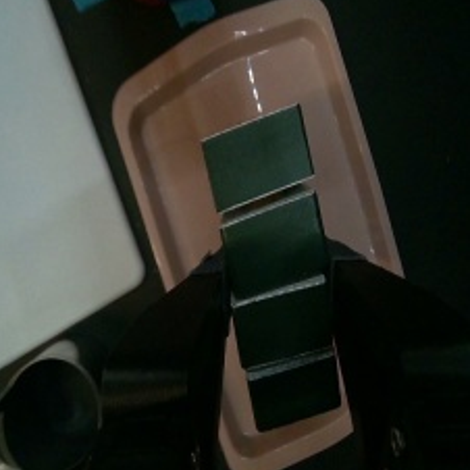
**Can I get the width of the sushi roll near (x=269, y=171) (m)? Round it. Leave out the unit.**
0.04

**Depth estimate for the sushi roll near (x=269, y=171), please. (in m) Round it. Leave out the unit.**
0.11

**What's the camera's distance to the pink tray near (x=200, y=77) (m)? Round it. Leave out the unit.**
0.21

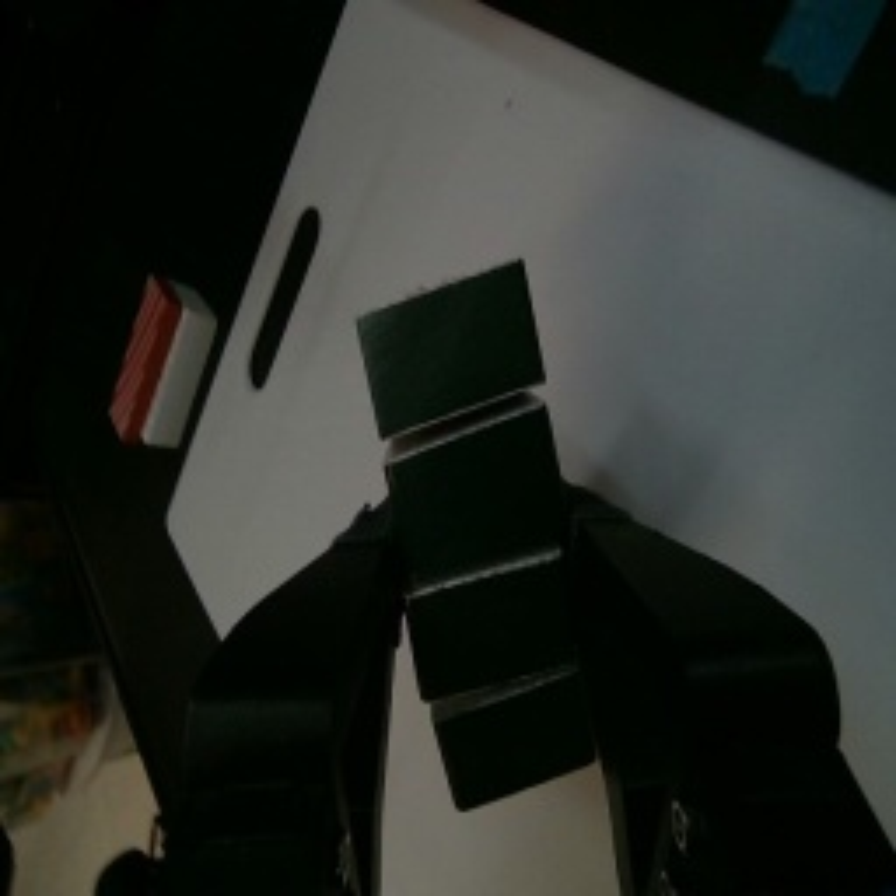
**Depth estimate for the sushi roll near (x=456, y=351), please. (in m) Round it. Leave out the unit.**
0.11

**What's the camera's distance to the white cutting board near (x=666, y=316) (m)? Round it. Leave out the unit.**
0.18

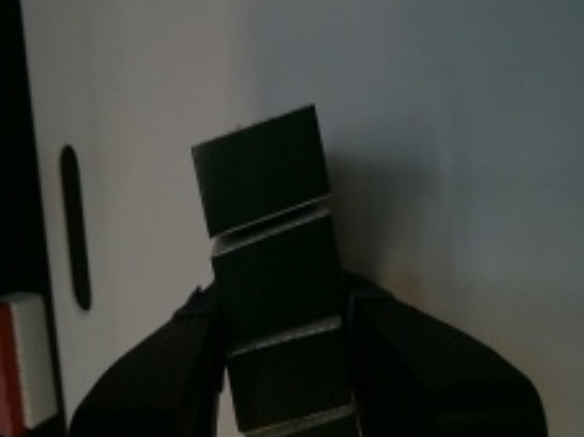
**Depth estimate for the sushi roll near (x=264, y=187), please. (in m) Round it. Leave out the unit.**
0.11

